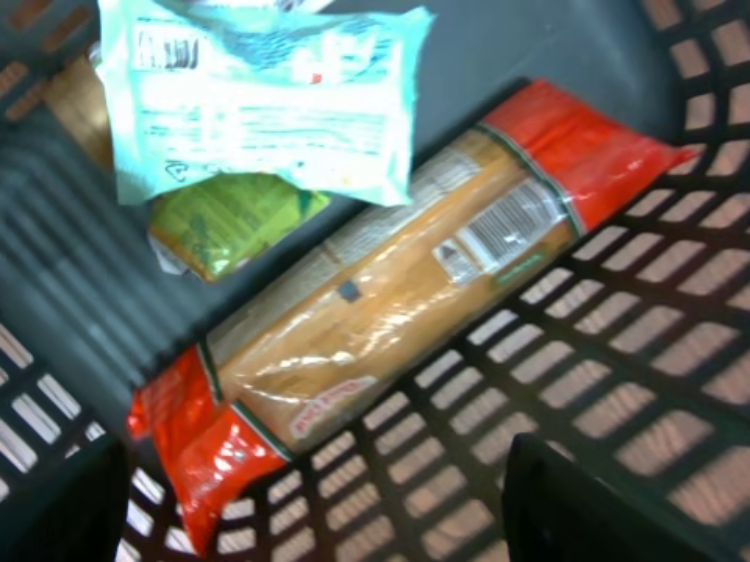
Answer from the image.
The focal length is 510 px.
Suppose the robot wants the barcode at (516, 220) to leave its view as fast as possible. Should it rotate the camera right or left?
Left
If each half of the frame held a separate inventory, which half's inventory, left or right, would be missing the teal packet at (260, 91)?
Right
Which border of the frame, left or right, lies furthest from the green packet at (232, 216)?
Right
Suppose a robot drags the barcode a little to the right. Relative to the image, is that toward the centre or away from the centre?
Away from the centre
